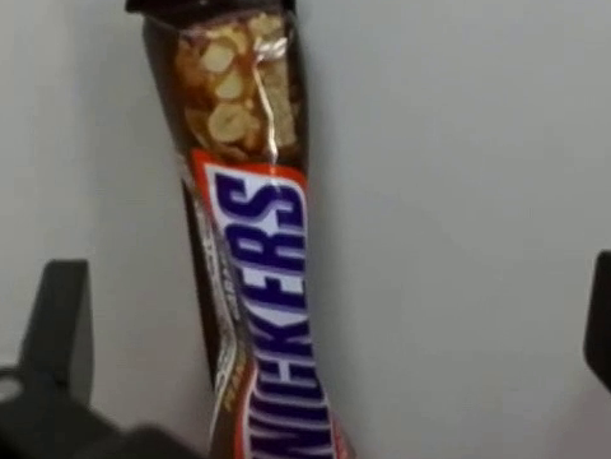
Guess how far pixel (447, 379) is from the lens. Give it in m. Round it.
The depth is 0.23 m.

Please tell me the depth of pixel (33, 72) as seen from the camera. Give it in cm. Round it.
Around 20 cm.

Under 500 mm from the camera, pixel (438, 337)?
yes

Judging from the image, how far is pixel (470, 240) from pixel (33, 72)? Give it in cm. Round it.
I get 11 cm.

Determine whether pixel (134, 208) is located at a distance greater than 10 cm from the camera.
yes

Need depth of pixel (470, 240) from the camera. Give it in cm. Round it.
Estimated at 22 cm.

